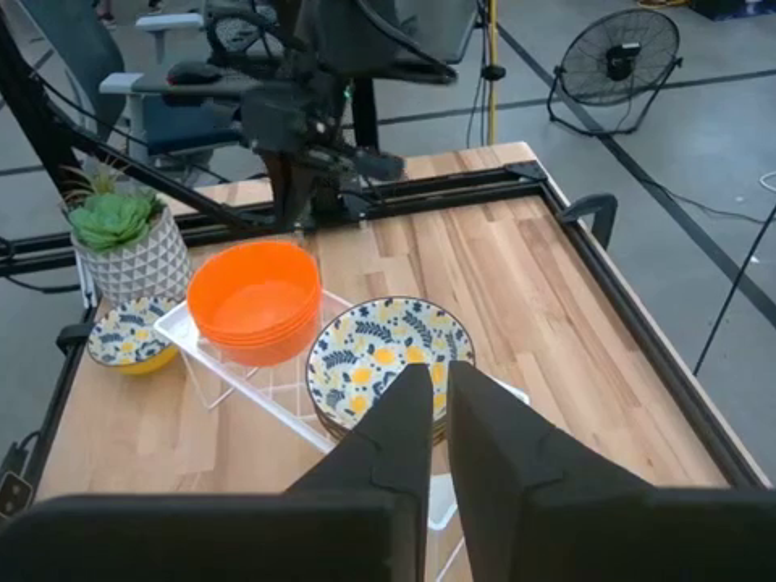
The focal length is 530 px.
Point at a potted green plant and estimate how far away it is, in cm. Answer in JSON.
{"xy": [126, 240], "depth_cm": 67.7}
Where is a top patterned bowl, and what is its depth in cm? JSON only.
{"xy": [396, 332], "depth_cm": 43.1}
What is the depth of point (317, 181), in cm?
47.1
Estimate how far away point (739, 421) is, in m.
1.53
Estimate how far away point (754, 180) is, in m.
2.38
